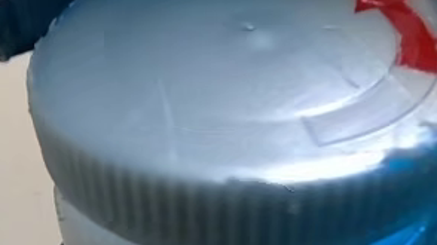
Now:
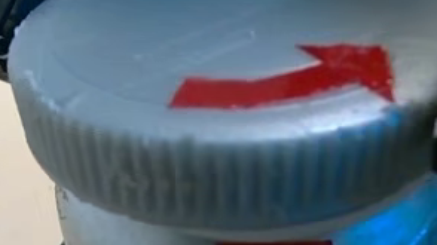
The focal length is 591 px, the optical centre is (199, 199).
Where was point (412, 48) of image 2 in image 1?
moved
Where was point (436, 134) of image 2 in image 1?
moved
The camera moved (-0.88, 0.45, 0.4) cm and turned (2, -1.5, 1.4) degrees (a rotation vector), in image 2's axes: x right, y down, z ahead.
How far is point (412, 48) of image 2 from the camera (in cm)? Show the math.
In image 1: it moved, so can't triangulate
Estimated depth ≈ 6.1 cm
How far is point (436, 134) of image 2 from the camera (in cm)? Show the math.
In image 1: it moved, so can't triangulate
Estimated depth ≈ 5.6 cm
